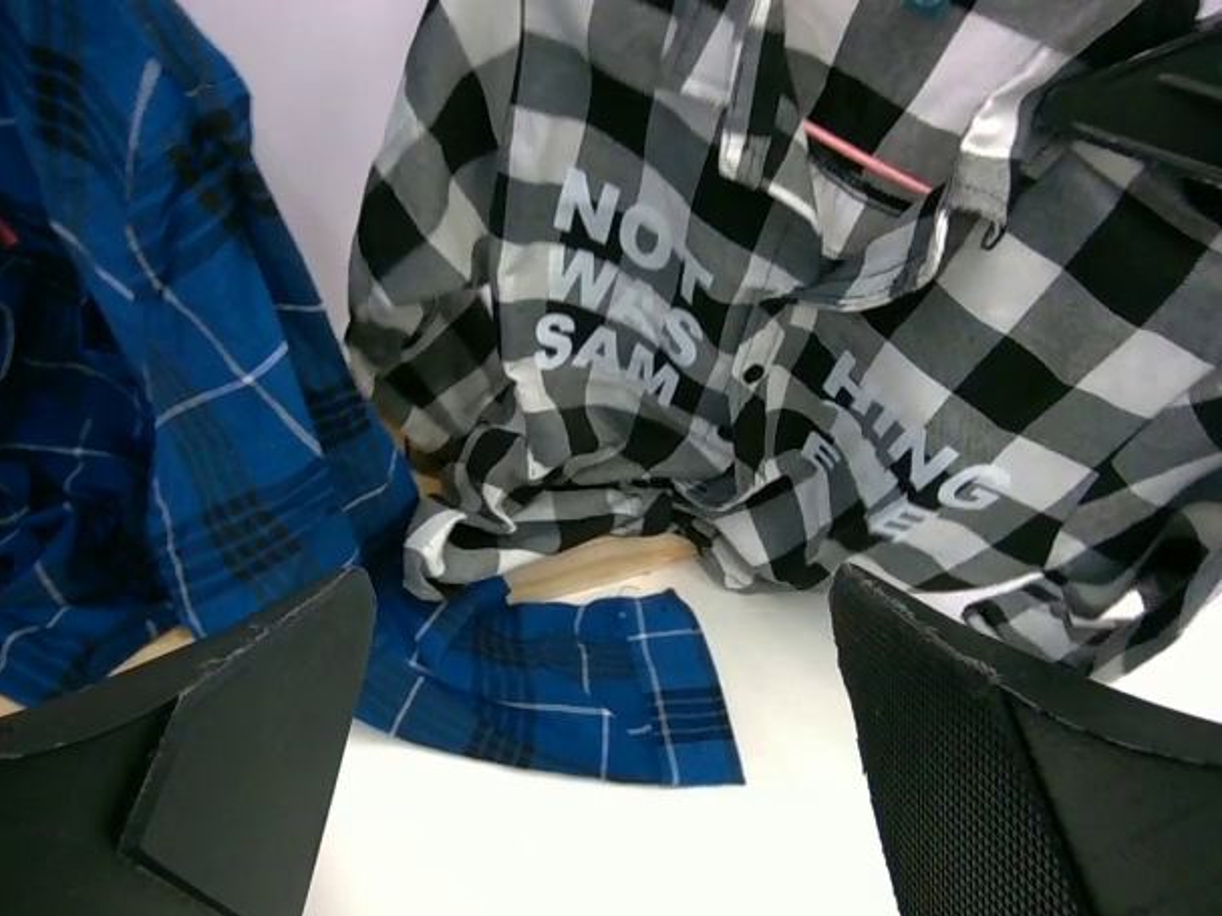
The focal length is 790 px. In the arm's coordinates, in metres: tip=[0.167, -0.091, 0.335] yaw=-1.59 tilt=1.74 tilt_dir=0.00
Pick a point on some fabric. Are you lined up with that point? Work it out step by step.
Fabric: pixel (866, 156)
Spot straight below the gripper: below the image
Gap right in the image ≈ 0.110 m
Gap up in the image ≈ 0.236 m
Image right, in the arm's axes = (cos(yaw), sin(yaw)) = (cos(-1.59), sin(-1.59)) = (-0.019, -1.000)
Image up, in the arm's axes = (-sin(yaw), cos(yaw)) = (1.000, -0.019)
Move = gap right × image right + gap up × image up = 0.110 × (-0.019, -1.000) + 0.236 × (1.000, -0.019) = (0.234, -0.114) m
Target = tip + move = (0.167, -0.091) + (0.234, -0.114) = (0.401, -0.205) m
Length of the move = √(0.234² + (-0.114)²) = 0.260 m
Lined up (within 0.02 m)? 0.260 ≥ 0.02, so no
